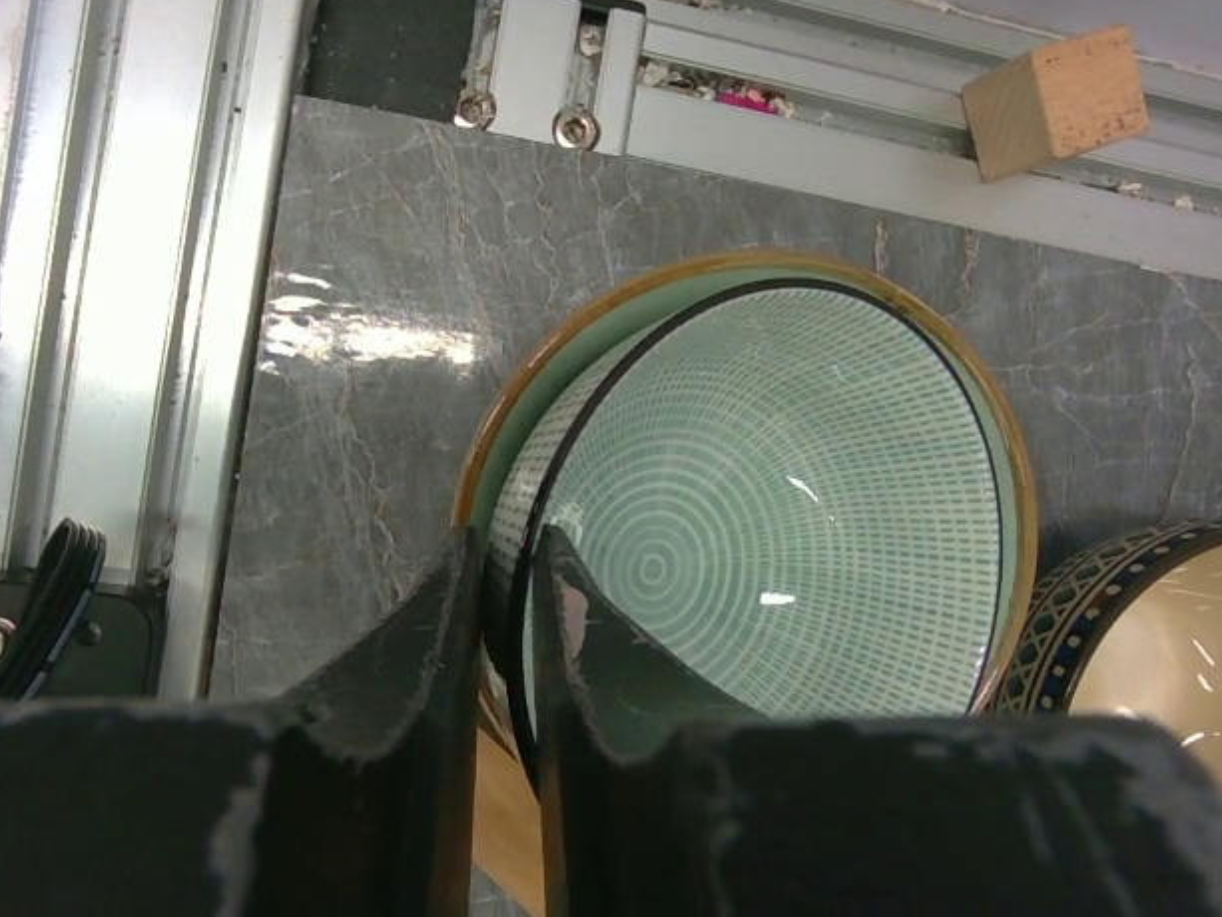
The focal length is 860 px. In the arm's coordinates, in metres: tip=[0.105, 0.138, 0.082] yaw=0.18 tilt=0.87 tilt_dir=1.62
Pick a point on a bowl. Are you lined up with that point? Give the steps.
Bowl: at (1187, 626)
Spot straight below the gripper: (461, 506)
Offset right in the picture ≈ 0.196 m
Offset up in the picture ≈ -0.036 m
Picture right, in the arm's axes = (cos(yaw), sin(yaw)) = (cos(0.18), sin(0.18)) = (0.984, 0.179)
Picture up, in the arm's axes = (-sin(yaw), cos(yaw)) = (-0.179, 0.984)
Move = offset right × picture right + offset up × picture up = 0.196 × (0.984, 0.179) + (-0.036) × (-0.179, 0.984) = (0.199, 0.000) m
Target = tip + move = (0.105, 0.138) + (0.199, 0.000) = (0.304, 0.138) m
Length of the move = √(0.199² + 0.000²) = 0.199 m
Lined up (within 0.02 m)? 0.199 ≥ 0.02, so no
